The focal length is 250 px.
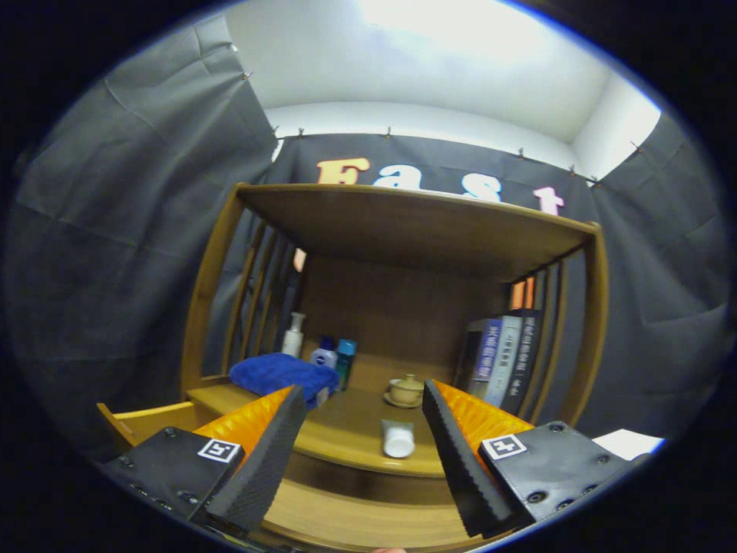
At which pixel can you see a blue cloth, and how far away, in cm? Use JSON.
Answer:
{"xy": [282, 372], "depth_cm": 40.8}

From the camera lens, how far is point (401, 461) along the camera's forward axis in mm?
237

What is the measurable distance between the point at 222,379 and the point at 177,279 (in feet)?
1.920

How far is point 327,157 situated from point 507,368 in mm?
1201

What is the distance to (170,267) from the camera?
2.247ft

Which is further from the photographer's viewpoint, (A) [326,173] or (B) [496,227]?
(A) [326,173]

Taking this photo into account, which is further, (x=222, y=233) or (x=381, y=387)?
(x=381, y=387)

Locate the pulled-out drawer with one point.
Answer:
(366, 518)

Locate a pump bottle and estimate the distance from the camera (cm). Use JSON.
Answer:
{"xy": [293, 336], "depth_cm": 58.1}

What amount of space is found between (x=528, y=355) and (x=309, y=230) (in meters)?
0.497

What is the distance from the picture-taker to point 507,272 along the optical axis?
51.1 cm

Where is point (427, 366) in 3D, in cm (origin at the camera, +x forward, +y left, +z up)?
(56.3, -14.5, -25.0)

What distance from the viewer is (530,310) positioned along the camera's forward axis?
1.202ft

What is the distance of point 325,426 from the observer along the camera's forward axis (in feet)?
1.059

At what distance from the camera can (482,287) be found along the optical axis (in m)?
0.587

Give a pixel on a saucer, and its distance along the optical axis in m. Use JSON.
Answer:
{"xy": [401, 402], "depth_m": 0.469}

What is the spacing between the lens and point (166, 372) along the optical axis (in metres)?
0.659

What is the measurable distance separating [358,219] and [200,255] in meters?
0.756

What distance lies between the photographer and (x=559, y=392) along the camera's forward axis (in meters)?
0.663

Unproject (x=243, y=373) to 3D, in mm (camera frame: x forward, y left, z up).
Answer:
(388, 229, -202)

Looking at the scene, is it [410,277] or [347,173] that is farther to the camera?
[347,173]

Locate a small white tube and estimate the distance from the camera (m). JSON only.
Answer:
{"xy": [398, 439], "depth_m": 0.259}
